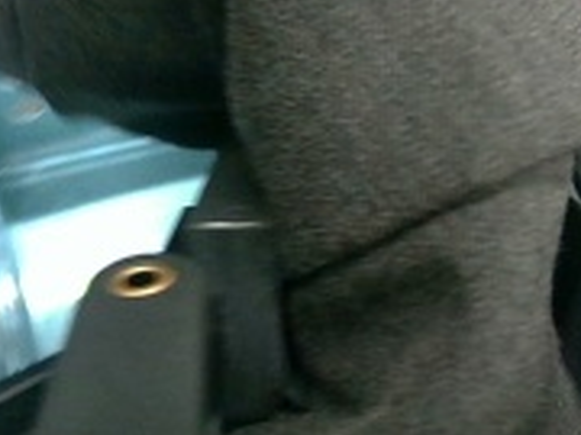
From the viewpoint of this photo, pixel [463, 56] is 3 inches away.
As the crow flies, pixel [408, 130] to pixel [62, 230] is 7 inches.
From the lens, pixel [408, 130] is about 3 inches away.
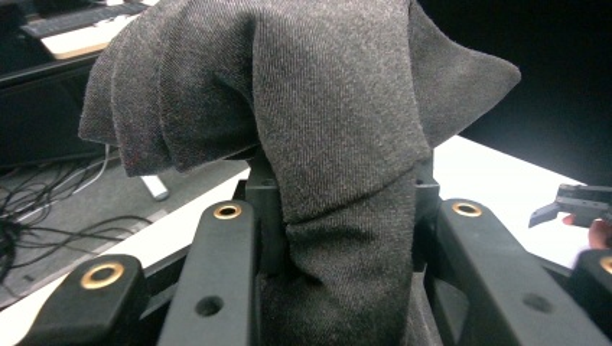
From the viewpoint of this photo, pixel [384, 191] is 3 inches away.
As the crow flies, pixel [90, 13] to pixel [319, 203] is 64 inches.
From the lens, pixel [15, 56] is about 42 inches away.
